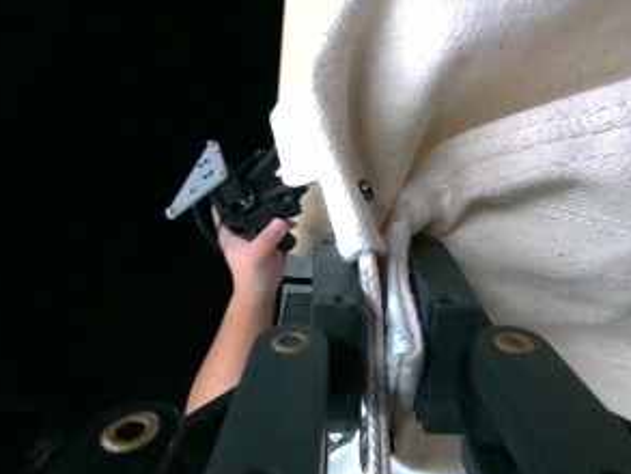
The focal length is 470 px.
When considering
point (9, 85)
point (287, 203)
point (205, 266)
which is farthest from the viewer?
point (205, 266)

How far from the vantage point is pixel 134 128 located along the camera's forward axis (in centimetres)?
118.9

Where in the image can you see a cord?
(373, 335)

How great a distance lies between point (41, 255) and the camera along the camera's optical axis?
1.15m

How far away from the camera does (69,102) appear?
109.8 centimetres

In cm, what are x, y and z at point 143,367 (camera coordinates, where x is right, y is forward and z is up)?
(-50.1, 138.4, -38.1)

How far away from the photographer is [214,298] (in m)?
1.45

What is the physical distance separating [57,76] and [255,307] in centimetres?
84.8

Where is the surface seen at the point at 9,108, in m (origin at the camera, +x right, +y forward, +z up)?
(-0.662, 1.039, 0.278)

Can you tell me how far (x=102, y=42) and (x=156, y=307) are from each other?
699 mm

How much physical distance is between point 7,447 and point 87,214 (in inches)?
25.25

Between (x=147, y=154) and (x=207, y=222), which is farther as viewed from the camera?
(x=147, y=154)

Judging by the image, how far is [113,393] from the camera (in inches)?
53.29

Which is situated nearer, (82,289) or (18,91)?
(18,91)

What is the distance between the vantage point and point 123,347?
1.33m

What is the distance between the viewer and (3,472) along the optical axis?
4.071 ft

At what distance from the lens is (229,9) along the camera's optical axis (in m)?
1.25

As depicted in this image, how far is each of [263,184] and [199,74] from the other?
2.730ft
